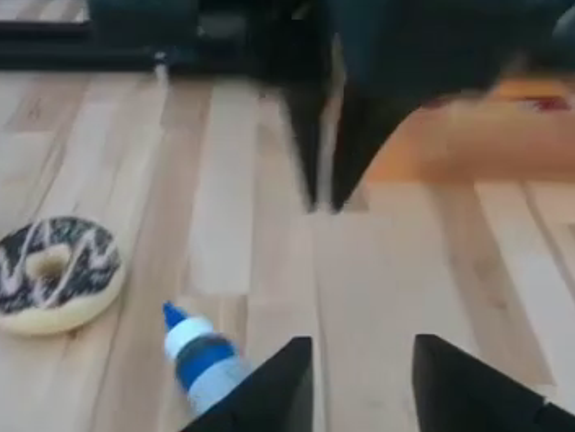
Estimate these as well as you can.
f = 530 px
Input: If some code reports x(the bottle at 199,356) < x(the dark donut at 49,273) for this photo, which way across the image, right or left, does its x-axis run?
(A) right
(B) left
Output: B
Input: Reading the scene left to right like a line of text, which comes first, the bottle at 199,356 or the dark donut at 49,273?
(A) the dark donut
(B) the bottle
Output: A
